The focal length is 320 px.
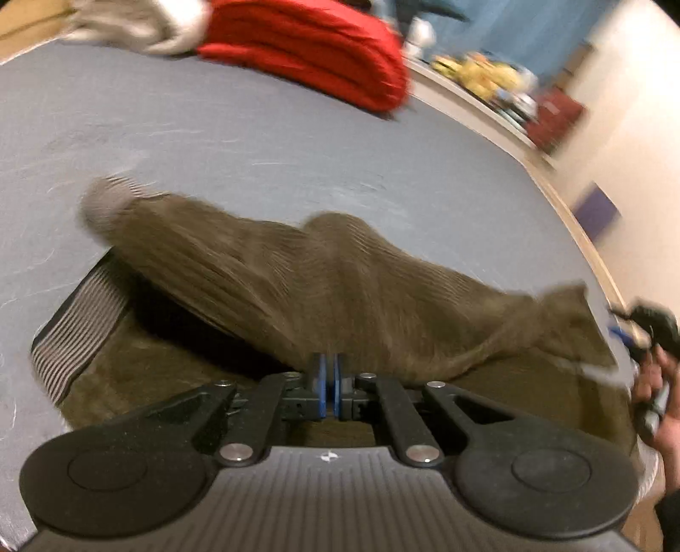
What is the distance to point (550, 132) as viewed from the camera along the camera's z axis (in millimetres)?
1176

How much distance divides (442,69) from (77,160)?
169.1cm

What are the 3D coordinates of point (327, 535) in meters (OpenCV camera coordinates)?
(-0.001, 0.041, 0.039)

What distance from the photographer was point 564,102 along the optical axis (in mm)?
1092

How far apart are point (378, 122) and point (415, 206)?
381 mm

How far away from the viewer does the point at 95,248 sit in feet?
0.808

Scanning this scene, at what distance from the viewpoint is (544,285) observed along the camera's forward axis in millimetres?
578

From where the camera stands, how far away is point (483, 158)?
3.345ft

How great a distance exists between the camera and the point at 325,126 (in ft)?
2.009

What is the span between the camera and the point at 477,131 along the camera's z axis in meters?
1.303

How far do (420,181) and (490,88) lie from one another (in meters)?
1.185

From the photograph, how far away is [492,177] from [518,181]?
28.5 cm

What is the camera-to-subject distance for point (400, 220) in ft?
1.572

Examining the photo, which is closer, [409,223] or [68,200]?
[68,200]

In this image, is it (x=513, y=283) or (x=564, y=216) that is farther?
(x=564, y=216)

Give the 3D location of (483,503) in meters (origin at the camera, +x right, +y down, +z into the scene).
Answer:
(0.027, 0.040, 0.042)

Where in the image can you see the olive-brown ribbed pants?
[322,289]

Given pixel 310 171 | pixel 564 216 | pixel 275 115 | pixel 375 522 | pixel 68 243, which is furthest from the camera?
pixel 564 216
